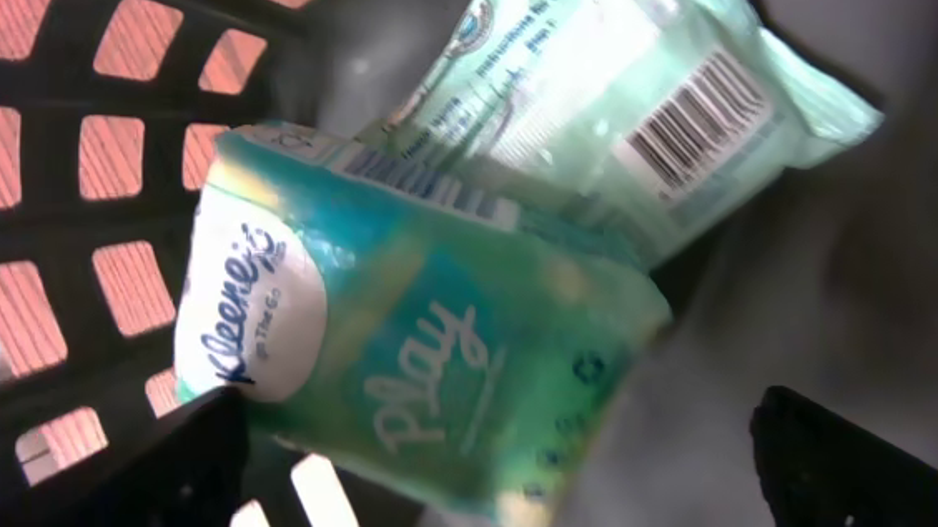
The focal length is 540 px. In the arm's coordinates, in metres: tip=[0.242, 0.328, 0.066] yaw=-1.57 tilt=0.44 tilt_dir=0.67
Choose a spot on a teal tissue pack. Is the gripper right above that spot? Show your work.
Teal tissue pack: pixel (408, 344)
Spot straight below the gripper: (489, 419)
Offset right in the image ≈ -0.009 m
Offset up in the image ≈ 0.017 m
Image right, in the arm's axes = (cos(yaw), sin(yaw)) = (cos(-1.57), sin(-1.57)) = (0.001, -1.000)
Image up, in the arm's axes = (-sin(yaw), cos(yaw)) = (1.000, 0.001)
Move = offset right × image right + offset up × image up = -0.009 × (0.001, -1.000) + 0.017 × (1.000, 0.001) = (0.017, 0.009) m
Target = tip + move = (0.242, 0.328) + (0.017, 0.009) = (0.259, 0.337) m
Length of the move = √(0.017² + 0.009²) = 0.019 m
Lined up (within 0.02 m)? 0.019 < 0.02, so yes
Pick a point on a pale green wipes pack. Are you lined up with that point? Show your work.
Pale green wipes pack: pixel (624, 62)
Spot straight below the gripper: (489, 419)
Offset right in the image ≈ 0.021 m
Offset up in the image ≈ 0.063 m
Image right, in the arm's axes = (cos(yaw), sin(yaw)) = (cos(-1.57), sin(-1.57)) = (0.001, -1.000)
Image up, in the arm's axes = (-sin(yaw), cos(yaw)) = (1.000, 0.001)
Move = offset right × image right + offset up × image up = 0.021 × (0.001, -1.000) + 0.063 × (1.000, 0.001) = (0.063, -0.021) m
Target = tip + move = (0.242, 0.328) + (0.063, -0.021) = (0.305, 0.307) m
Length of the move = √(0.063² + (-0.021)²) = 0.066 m
Lined up (within 0.02 m)? 0.066 ≥ 0.02, so no
